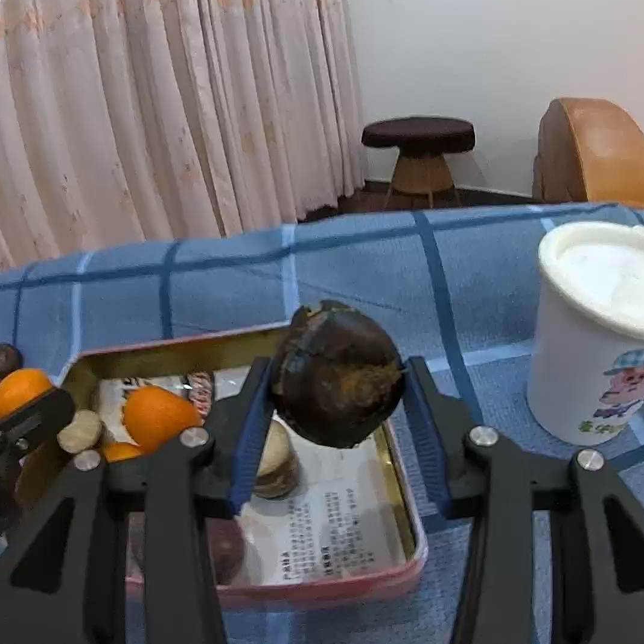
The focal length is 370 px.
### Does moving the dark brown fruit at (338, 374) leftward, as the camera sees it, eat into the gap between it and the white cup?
No.

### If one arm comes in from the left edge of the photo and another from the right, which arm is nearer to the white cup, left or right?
Right.

